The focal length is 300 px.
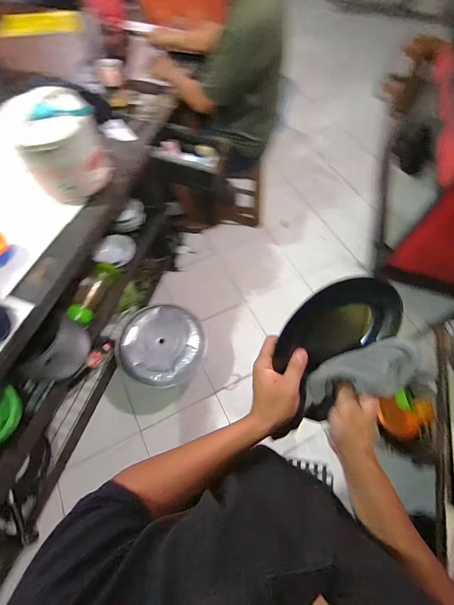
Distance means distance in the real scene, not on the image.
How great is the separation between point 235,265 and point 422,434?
1431 millimetres

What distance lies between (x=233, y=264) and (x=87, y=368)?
3.695 feet

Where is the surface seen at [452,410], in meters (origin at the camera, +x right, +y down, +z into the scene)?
(0.719, 0.345, 0.941)

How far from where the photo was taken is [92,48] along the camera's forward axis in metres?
1.657

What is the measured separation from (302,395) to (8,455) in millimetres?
1364

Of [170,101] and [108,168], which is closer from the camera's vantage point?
[108,168]

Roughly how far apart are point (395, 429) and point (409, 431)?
60mm

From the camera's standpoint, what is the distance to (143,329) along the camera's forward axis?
1.483 metres

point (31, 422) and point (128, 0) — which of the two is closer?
point (31, 422)

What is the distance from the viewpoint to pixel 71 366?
43.13 inches

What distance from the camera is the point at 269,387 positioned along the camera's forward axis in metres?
0.396

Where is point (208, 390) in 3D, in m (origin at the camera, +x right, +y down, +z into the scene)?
(-0.098, 0.471, 1.582)

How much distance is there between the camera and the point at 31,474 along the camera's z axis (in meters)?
1.295

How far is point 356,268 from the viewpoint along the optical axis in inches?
87.55

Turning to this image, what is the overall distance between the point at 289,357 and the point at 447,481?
2.848 feet

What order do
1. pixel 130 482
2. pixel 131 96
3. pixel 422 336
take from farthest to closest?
pixel 422 336 → pixel 131 96 → pixel 130 482

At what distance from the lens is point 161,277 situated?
1.849 meters

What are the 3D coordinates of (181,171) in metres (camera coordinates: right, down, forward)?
(-0.291, -0.830, 1.871)

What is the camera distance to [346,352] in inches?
16.76

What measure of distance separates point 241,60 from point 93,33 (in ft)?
3.043

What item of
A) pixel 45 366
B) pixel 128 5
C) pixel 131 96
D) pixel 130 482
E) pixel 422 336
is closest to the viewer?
pixel 130 482

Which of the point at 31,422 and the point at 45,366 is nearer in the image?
the point at 45,366

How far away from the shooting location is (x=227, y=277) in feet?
6.795
